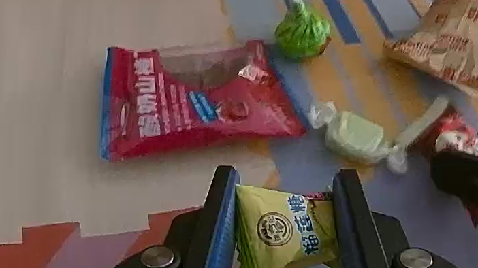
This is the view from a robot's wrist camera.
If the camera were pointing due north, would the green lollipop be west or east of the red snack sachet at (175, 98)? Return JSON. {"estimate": "east"}
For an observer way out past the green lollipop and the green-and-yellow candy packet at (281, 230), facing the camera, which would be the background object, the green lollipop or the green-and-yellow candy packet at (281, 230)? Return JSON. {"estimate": "the green-and-yellow candy packet"}
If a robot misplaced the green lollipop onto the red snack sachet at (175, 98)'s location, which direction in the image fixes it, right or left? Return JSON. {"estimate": "right"}
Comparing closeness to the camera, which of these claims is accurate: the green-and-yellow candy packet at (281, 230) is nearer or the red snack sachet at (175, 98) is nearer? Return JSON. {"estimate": "the green-and-yellow candy packet is nearer"}
